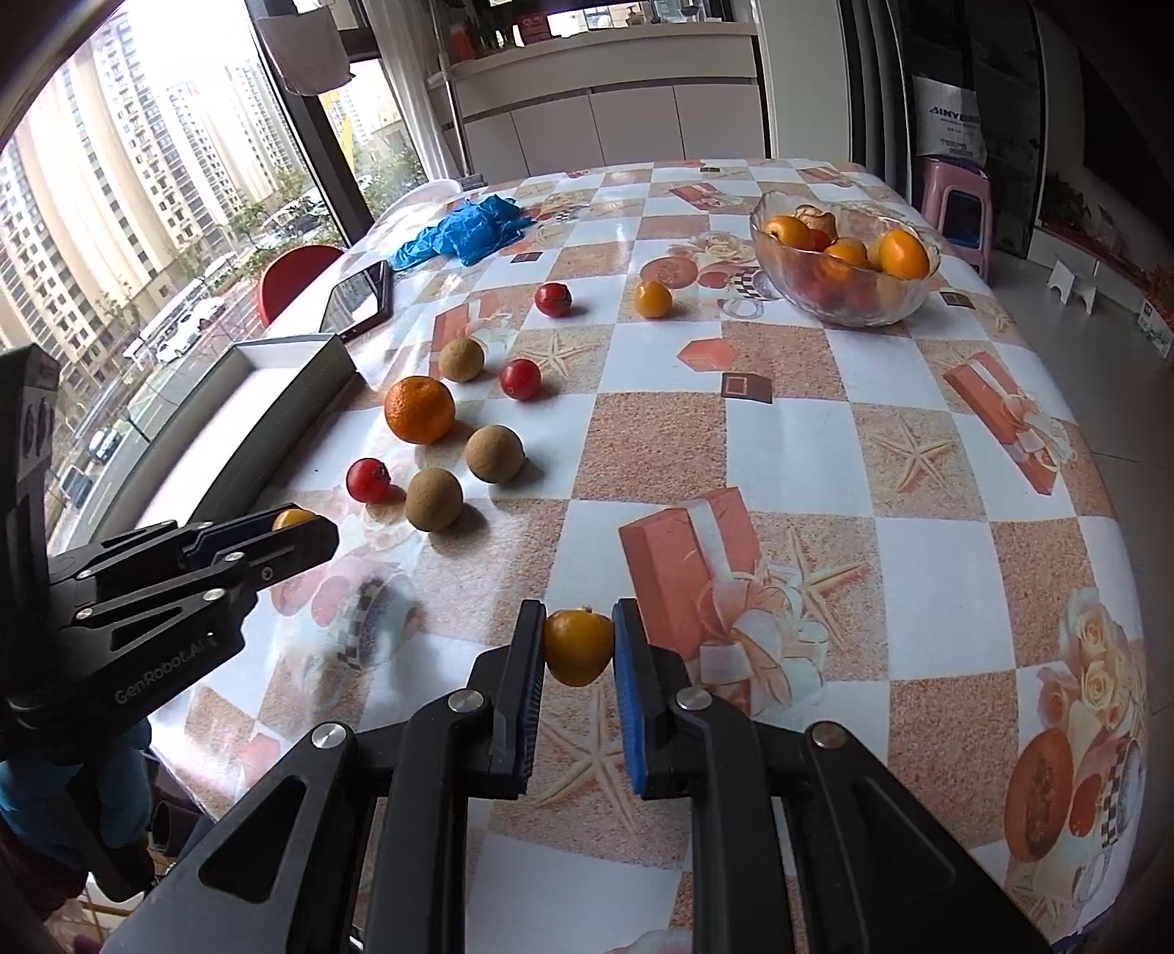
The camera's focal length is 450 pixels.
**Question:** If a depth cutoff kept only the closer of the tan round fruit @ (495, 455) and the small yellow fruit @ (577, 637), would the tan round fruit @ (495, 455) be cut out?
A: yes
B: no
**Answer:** A

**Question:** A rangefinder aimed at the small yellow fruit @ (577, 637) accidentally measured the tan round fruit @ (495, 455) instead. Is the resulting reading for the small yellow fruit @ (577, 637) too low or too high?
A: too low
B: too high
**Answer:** B

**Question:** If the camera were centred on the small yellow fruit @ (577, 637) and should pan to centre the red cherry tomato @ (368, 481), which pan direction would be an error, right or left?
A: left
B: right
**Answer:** B

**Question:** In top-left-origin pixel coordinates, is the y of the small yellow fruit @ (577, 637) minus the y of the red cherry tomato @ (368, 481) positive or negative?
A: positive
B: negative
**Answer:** A

